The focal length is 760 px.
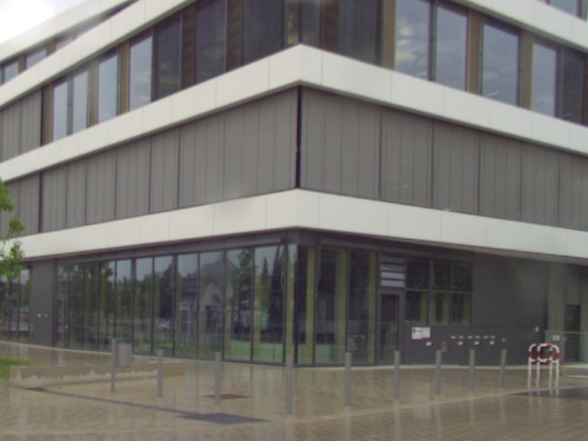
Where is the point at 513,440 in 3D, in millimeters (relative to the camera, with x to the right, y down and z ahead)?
(2636, 2627, 9672)

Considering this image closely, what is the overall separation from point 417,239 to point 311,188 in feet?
15.8

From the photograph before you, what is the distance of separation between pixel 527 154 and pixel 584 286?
9515 mm

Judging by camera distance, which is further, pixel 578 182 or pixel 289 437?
pixel 578 182

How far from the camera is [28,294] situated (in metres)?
39.8

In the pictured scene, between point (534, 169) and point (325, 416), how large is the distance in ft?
74.3

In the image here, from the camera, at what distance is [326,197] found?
24017mm

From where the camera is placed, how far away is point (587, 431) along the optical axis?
10.7 metres

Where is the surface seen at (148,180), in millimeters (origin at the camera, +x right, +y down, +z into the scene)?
(-5700, -1556, 29805)

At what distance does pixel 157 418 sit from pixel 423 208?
17.5 meters

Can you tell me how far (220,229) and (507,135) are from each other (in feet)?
38.9

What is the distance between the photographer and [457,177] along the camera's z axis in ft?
95.9

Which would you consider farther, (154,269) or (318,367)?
(154,269)

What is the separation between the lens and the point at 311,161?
79.2ft

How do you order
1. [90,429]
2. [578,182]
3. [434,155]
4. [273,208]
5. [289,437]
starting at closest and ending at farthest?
1. [90,429]
2. [289,437]
3. [273,208]
4. [434,155]
5. [578,182]

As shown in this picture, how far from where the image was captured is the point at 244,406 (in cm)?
1352

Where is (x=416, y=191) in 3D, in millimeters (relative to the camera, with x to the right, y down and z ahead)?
(4096, -909, 27596)

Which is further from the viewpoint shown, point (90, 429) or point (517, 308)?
point (517, 308)

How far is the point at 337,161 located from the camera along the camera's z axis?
81.7ft

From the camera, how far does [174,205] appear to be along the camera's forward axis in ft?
92.9

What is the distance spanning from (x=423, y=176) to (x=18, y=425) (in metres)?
19.8

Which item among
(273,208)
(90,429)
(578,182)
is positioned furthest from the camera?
(578,182)

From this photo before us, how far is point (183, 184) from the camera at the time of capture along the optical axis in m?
28.2
